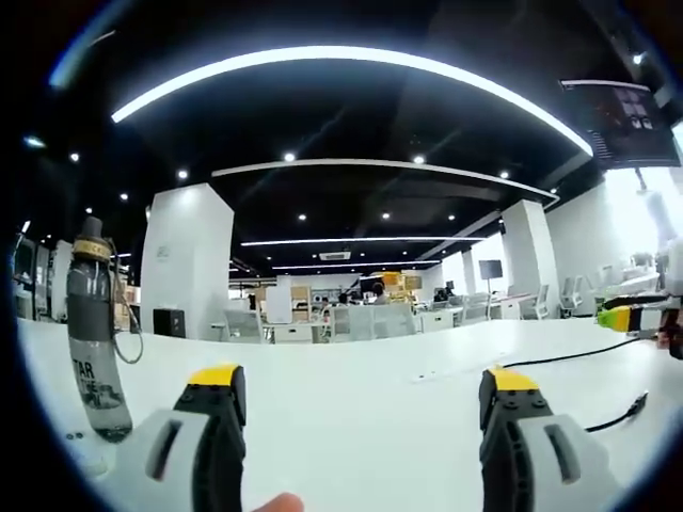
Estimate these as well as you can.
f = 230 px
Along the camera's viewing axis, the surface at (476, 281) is 5.80 m out.
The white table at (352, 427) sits 0.24 m from the camera.
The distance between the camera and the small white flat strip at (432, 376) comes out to 0.41 m.
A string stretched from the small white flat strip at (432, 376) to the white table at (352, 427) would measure 0.24 m.
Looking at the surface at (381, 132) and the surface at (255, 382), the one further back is the surface at (381, 132).
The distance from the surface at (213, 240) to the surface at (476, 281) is 6.29 m.
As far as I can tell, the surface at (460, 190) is 3.73 m from the camera.
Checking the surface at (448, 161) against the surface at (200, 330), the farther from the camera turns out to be the surface at (448, 161).
